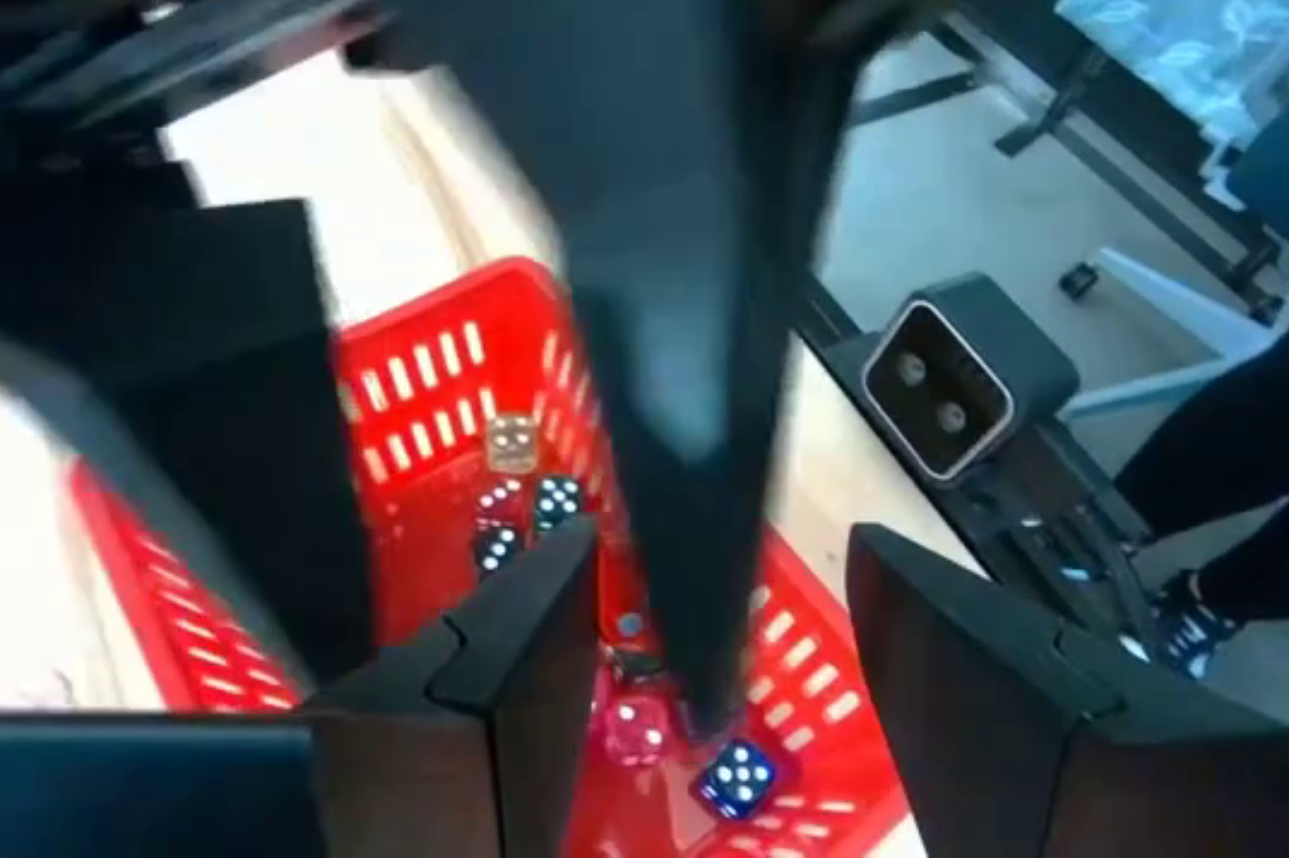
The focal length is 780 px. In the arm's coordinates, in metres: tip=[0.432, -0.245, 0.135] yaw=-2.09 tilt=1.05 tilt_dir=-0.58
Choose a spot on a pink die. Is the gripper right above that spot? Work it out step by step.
Pink die: pixel (636, 717)
Where the gripper would land: (726, 567)
Error right in the picture ≈ -0.004 m
Error up in the picture ≈ 0.013 m (measured in the arm's xy plane; from this camera angle, the point appears below the landing spot)
Picture right, in the arm's axes = (cos(yaw), sin(yaw)) = (cos(-2.09), sin(-2.09)) = (-0.496, -0.868)
Picture up, in the arm's axes = (-sin(yaw), cos(yaw)) = (0.868, -0.496)
Move = error right · picture right + error up · picture up = -0.004 · (-0.496, -0.868) + 0.013 · (0.868, -0.496) = (0.013, -0.003) m
Target = tip + move = (0.432, -0.245) + (0.013, -0.003) = (0.445, -0.248) m
Distance to move = √(0.013² + (-0.003)²) = 0.013 m
Lined up (within 0.02 m)? 0.013 < 0.02, so yes
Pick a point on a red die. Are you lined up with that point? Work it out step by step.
Red die: pixel (501, 501)
Where the gripper would land: (726, 567)
Error right in the picture ≈ -0.043 m
Error up in the picture ≈ 0.065 m
Picture right, in the arm's axes = (cos(yaw), sin(yaw)) = (cos(-2.09), sin(-2.09)) = (-0.496, -0.868)
Picture up, in the arm's axes = (-sin(yaw), cos(yaw)) = (0.868, -0.496)
Move = error right · picture right + error up · picture up = -0.043 · (-0.496, -0.868) + 0.065 · (0.868, -0.496) = (0.078, 0.005) m
Target = tip + move = (0.432, -0.245) + (0.078, 0.005) = (0.510, -0.240) m
Distance to move = √(0.078² + 0.005²) = 0.078 m
Lined up (within 0.02 m)? 0.078 ≥ 0.02, so no
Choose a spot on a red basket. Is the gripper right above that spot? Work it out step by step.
Red basket: pixel (465, 356)
Where the gripper would land: (726, 567)
Error right in the picture ≈ -0.054 m
Error up in the picture ≈ 0.093 m
Picture right, in the arm's axes = (cos(yaw), sin(yaw)) = (cos(-2.09), sin(-2.09)) = (-0.496, -0.868)
Picture up, in the arm's axes = (-sin(yaw), cos(yaw)) = (0.868, -0.496)
Move = error right · picture right + error up · picture up = -0.054 · (-0.496, -0.868) + 0.093 · (0.868, -0.496) = (0.108, 0.001) m
Target = tip + move = (0.432, -0.245) + (0.108, 0.001) = (0.540, -0.244) m
Distance to move = √(0.108² + 0.001²) = 0.108 m
Lined up (within 0.02 m)? 0.108 ≥ 0.02, so no
